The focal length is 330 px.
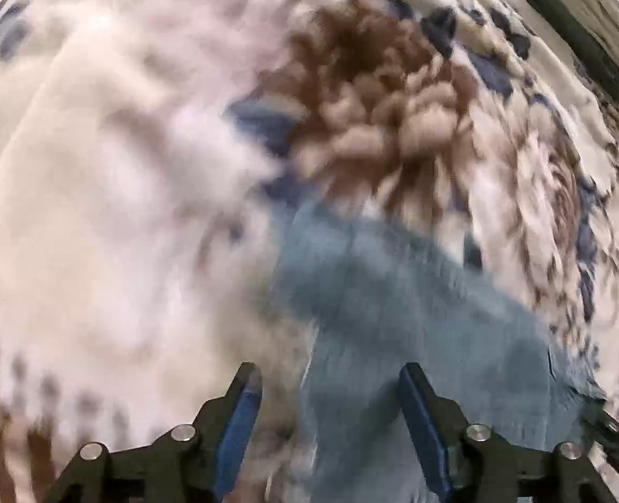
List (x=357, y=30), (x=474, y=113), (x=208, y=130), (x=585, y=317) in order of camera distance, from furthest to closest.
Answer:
(x=585, y=317)
(x=474, y=113)
(x=357, y=30)
(x=208, y=130)

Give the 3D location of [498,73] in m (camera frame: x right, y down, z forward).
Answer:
(0.174, -0.176, 0.238)

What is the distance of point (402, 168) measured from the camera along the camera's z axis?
0.193 metres

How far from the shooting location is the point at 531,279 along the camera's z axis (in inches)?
8.99

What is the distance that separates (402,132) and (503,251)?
0.392ft

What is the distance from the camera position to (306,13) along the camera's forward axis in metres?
0.187

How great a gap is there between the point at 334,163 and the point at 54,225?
16.2cm

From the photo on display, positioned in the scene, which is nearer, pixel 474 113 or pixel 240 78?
pixel 240 78

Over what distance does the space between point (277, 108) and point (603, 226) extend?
1.328 ft

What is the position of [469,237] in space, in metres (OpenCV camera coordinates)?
(0.110, -0.011, 0.206)

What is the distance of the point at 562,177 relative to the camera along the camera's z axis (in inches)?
9.99

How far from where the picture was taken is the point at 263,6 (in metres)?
0.180

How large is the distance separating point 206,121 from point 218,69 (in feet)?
0.123

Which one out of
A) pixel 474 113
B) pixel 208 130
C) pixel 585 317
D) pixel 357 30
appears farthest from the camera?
pixel 585 317

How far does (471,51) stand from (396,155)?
0.159 meters

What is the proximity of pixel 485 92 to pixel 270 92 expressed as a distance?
18.4 centimetres

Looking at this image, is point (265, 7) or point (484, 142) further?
point (484, 142)

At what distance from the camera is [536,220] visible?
22.9 cm

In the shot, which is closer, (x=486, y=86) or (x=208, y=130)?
(x=208, y=130)

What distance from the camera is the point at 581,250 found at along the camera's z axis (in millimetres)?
259

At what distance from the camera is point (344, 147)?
0.608 feet

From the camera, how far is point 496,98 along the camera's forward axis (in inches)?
9.13

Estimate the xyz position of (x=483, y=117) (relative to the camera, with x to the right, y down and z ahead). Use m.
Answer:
(0.138, -0.113, 0.222)
